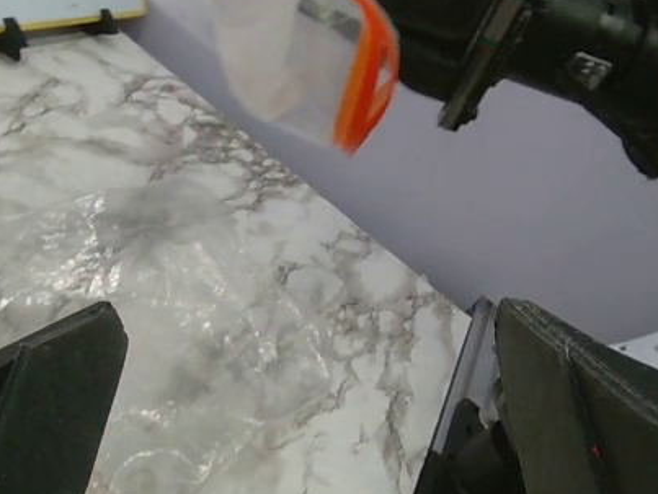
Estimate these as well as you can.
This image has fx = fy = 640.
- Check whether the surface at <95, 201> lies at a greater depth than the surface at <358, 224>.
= no
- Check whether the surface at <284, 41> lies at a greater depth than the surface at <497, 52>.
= no
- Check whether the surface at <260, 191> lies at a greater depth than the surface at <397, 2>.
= yes
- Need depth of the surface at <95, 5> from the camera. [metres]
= 0.734
